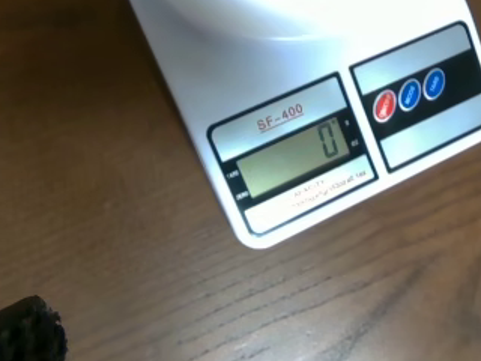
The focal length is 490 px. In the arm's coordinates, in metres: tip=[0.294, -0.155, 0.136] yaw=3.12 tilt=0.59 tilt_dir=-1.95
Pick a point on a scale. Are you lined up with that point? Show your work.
Scale: at (305, 116)
Spot straight below the gripper: (225, 256)
Gap right in the picture ≈ 0.034 m
Gap up in the picture ≈ 0.067 m
Picture right, in the arm's axes = (cos(yaw), sin(yaw)) = (cos(3.12), sin(3.12)) = (-1.000, 0.022)
Picture up, in the arm's axes = (-sin(yaw), cos(yaw)) = (-0.022, -1.000)
Move = gap right * picture right + gap up * picture up = 0.034 * (-1.000, 0.022) + 0.067 * (-0.022, -1.000) = (-0.035, -0.066) m
Target = tip + move = (0.294, -0.155) + (-0.035, -0.066) = (0.259, -0.221) m
Length of the move = sqrt((-0.035)^2 + (-0.066)^2) = 0.075 m
Lined up (within 0.02 m)? 0.075 >= 0.02, so no
